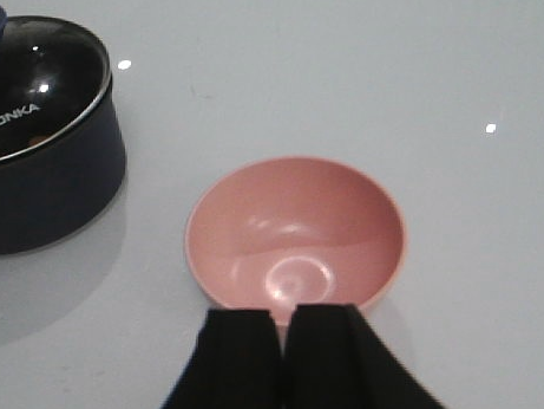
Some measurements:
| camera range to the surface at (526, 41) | 61.5 centimetres |
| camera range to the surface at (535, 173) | 47.5 centimetres |
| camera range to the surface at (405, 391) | 8.6 centimetres |
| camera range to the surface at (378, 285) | 36.1 centimetres |
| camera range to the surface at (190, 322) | 38.9 centimetres |
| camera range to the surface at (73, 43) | 47.0 centimetres |
